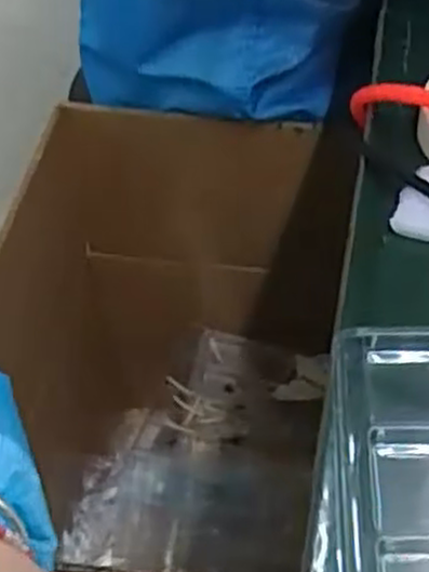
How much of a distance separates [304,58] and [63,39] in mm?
1191

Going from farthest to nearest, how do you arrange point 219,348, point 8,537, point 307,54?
1. point 219,348
2. point 307,54
3. point 8,537

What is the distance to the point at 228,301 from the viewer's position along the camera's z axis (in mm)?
894

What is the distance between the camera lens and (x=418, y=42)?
519 millimetres

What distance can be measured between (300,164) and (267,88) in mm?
94

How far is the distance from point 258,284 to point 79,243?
0.20 metres

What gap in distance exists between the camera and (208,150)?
729 mm

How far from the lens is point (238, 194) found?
2.526 feet

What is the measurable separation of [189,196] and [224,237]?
6.4cm

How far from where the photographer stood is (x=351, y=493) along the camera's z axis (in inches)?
11.58

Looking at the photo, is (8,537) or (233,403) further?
(233,403)

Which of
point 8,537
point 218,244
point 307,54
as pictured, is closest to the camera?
point 8,537

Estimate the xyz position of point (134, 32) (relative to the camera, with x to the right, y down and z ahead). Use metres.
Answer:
(-0.064, -0.203, 0.650)

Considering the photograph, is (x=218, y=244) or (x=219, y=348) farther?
(x=219, y=348)

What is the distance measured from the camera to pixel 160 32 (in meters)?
0.63

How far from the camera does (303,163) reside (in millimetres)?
731

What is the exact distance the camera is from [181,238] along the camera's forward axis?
32.65 inches

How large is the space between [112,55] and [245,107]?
0.12 metres

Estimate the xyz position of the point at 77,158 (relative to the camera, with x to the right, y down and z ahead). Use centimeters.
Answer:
(-12.9, -12.1, 76.9)

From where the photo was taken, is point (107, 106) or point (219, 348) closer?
point (107, 106)

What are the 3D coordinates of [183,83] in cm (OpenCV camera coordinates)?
(-2.5, -16.7, 66.8)

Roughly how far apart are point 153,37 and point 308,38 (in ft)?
0.40

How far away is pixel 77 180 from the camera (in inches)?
31.26
